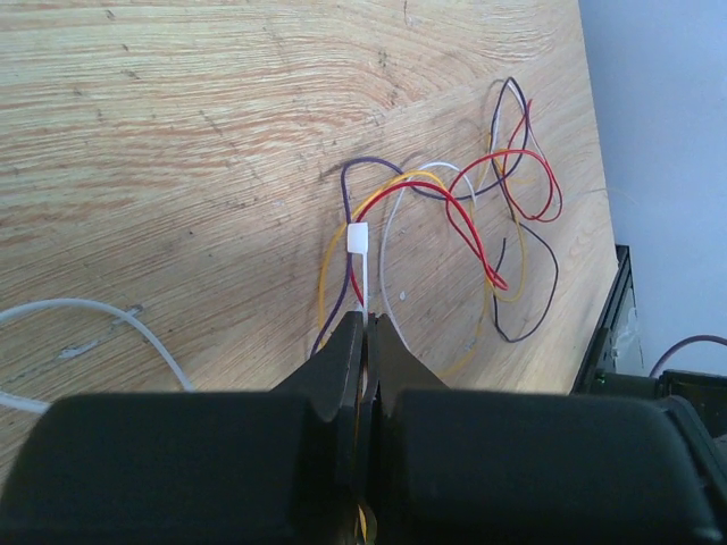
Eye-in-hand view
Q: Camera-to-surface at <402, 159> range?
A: 24.3 centimeters.
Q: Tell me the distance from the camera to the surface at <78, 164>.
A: 12.3 centimeters.
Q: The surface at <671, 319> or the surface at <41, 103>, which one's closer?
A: The surface at <41, 103>.
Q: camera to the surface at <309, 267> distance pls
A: 18.9 centimeters.
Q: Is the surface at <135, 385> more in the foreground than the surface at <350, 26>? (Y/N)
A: Y.
